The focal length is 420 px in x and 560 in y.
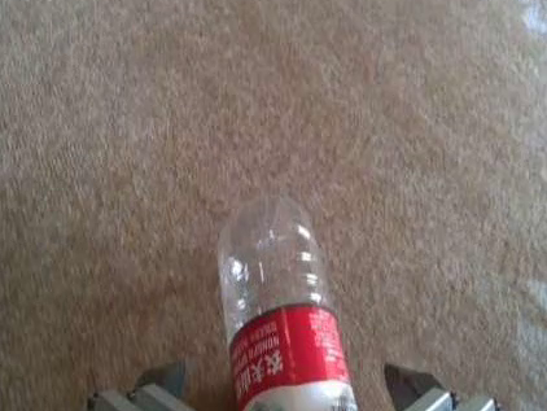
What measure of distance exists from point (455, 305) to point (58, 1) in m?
0.42

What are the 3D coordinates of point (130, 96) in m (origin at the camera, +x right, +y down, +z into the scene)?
(-0.125, -0.071, 0.368)

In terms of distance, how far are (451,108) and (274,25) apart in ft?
0.62

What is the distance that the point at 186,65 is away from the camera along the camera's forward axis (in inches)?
15.60

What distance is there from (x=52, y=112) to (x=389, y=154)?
0.29 m

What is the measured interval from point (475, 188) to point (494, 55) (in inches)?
6.57

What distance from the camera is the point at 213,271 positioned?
0.964 ft

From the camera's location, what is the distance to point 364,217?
13.21 inches

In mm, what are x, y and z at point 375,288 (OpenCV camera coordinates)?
(73, 45, 305)

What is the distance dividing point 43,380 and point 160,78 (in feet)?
0.72

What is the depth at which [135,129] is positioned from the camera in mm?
350

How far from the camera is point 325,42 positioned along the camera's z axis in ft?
1.45

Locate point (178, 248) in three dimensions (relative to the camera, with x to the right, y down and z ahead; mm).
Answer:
(-69, 23, 299)

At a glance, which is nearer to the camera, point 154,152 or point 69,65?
point 154,152

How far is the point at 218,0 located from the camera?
0.46 metres

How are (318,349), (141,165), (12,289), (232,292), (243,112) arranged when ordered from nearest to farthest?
(318,349), (232,292), (12,289), (141,165), (243,112)

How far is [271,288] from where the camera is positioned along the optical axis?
0.757ft

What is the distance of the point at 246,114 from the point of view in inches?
14.79

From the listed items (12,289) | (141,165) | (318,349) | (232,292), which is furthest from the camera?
(141,165)

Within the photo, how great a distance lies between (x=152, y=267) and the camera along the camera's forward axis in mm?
288

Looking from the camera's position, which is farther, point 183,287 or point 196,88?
point 196,88

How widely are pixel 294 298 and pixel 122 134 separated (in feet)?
0.65

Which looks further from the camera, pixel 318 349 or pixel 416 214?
pixel 416 214
